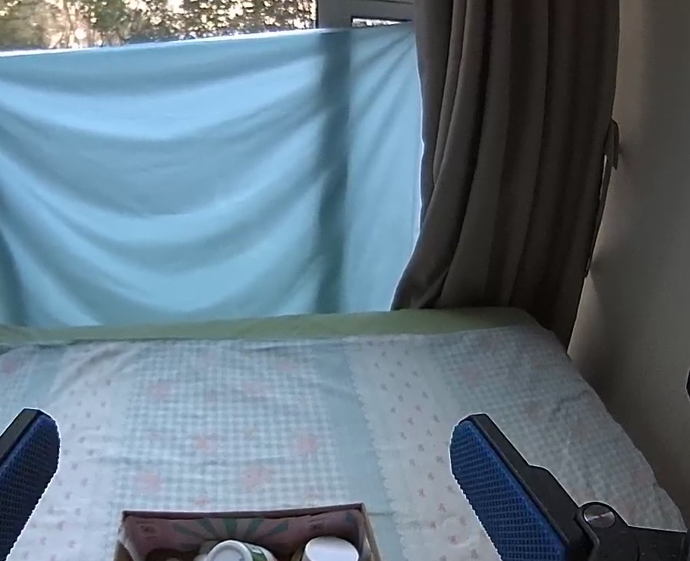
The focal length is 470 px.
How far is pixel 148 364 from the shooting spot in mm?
834

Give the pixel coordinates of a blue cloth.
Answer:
[166,175]

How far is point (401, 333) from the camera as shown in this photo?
0.98 m

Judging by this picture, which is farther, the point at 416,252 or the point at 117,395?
the point at 416,252

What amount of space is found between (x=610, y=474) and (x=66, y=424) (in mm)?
955

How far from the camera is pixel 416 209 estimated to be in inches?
46.50

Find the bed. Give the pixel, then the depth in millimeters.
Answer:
(257, 411), 774 millimeters

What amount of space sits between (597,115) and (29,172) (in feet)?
4.36

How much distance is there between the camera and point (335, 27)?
37.08 inches

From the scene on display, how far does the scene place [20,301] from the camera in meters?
1.07

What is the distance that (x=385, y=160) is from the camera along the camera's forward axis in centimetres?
110.6

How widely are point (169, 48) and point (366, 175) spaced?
546 mm

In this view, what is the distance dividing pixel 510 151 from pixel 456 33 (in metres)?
0.27

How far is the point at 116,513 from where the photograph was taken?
55.5 cm

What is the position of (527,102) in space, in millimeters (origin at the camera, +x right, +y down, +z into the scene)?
(396, -365, 878)

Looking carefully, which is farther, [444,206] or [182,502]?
[444,206]

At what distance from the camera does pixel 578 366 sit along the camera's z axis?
112.3cm

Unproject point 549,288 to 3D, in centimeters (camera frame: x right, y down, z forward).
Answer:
(53.1, 1.8, 112.2)

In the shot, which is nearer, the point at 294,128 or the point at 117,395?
the point at 117,395
